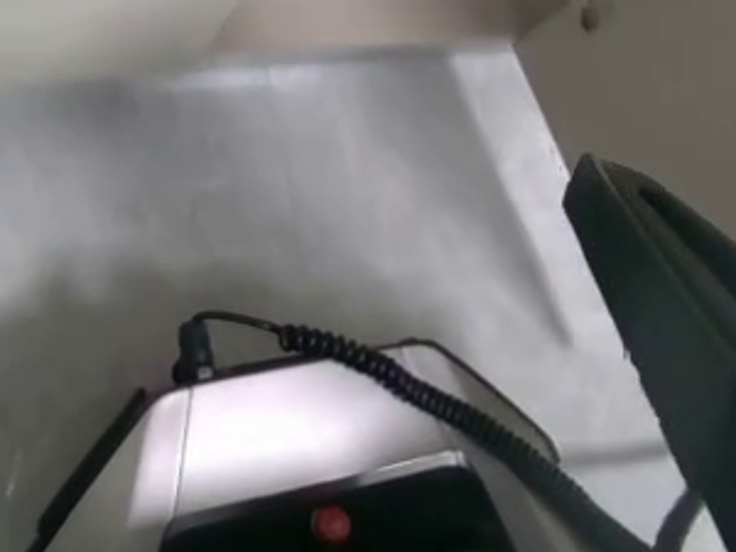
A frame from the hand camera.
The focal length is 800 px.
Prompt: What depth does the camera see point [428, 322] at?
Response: 955 millimetres

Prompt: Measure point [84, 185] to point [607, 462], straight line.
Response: 701 millimetres

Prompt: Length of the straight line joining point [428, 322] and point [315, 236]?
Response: 167 millimetres

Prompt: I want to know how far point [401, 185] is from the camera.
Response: 968 millimetres

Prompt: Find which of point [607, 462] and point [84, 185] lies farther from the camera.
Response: Point [607, 462]

